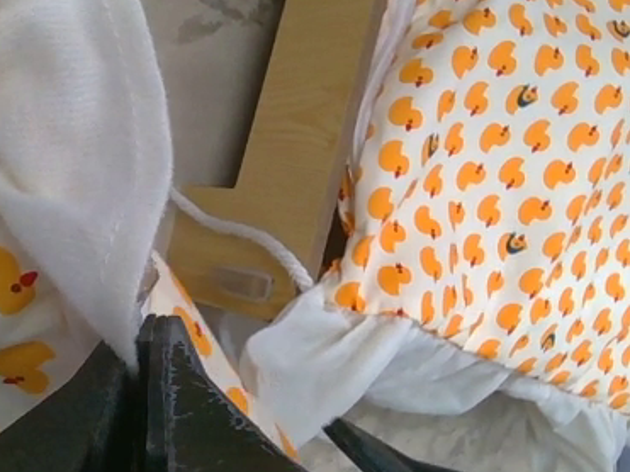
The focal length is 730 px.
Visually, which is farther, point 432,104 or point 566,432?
point 566,432

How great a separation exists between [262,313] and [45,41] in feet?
0.757

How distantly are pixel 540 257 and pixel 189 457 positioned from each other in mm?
353

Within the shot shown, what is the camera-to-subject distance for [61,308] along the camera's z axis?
139mm

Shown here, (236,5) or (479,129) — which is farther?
(236,5)

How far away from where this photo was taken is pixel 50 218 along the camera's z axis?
0.417 ft

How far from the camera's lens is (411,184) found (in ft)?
1.141

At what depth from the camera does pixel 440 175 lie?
368mm

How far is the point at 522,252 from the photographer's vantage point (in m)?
0.404

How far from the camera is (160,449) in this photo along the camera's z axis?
81 millimetres

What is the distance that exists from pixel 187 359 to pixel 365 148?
0.237 meters

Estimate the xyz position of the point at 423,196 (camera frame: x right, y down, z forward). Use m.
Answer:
(0.049, -0.019, 0.359)

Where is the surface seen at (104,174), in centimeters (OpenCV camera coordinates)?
(-3.8, -1.1, 12.5)

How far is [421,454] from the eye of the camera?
1.924ft

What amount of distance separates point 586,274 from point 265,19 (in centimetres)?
23.9

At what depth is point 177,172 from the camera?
408mm

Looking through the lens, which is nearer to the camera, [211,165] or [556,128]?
[556,128]

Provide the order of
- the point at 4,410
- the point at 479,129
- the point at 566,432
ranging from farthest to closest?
the point at 566,432, the point at 479,129, the point at 4,410

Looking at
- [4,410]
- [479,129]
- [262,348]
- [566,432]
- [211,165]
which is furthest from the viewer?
[566,432]

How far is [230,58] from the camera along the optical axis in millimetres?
426

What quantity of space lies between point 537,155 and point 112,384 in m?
0.329

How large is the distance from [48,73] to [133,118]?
17 millimetres

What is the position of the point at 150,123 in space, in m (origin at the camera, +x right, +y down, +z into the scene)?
(-0.029, -0.020, 0.124)
